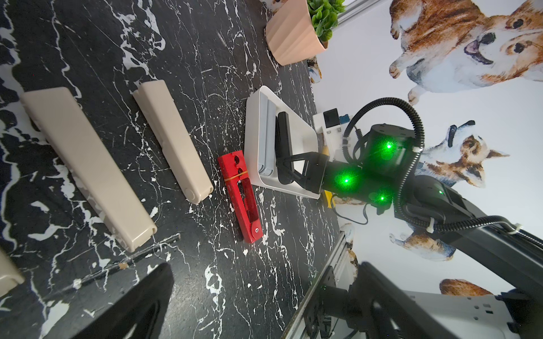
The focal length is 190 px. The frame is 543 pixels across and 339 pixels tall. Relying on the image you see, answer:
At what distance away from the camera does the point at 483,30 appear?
1.578ft

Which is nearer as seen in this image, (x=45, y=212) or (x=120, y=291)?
(x=45, y=212)

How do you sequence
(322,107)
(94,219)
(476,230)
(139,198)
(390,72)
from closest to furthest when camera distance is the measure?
(94,219), (139,198), (476,230), (390,72), (322,107)

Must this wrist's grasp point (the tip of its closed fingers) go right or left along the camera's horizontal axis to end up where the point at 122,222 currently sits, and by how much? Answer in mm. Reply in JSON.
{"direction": "left", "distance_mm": 127}

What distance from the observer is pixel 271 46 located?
0.473 meters

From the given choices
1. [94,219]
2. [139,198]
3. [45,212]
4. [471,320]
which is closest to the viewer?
[45,212]

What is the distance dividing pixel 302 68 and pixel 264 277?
603 millimetres

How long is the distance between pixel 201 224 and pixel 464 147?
0.721 metres

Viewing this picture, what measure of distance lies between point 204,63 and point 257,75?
0.146m

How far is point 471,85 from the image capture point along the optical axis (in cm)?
51.1

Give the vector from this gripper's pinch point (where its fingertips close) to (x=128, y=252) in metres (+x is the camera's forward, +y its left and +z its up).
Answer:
(0.098, 0.139, -0.033)

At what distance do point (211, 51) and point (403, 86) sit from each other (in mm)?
591

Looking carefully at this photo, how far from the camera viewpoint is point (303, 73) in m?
0.647

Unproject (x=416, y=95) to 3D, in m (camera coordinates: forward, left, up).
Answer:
(0.577, -0.463, 0.202)

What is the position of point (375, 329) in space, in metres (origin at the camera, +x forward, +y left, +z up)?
(0.085, -0.050, -0.069)

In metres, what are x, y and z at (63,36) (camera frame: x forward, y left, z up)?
(0.177, 0.188, 0.114)

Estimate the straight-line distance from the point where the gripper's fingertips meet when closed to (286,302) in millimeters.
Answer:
368

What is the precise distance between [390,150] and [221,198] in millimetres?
249

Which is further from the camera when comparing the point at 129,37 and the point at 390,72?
the point at 390,72

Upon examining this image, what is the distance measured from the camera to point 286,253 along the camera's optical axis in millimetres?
416

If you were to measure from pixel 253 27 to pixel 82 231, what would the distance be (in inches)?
18.36

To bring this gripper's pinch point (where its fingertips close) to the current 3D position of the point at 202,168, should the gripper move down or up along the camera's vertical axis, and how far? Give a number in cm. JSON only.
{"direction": "up", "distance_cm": 4.7}

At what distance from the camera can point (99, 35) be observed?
19.9cm

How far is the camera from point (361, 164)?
0.999 feet

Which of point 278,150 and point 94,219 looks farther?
point 278,150

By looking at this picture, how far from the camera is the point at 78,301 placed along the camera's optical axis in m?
0.160

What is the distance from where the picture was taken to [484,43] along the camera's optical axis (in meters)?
0.484
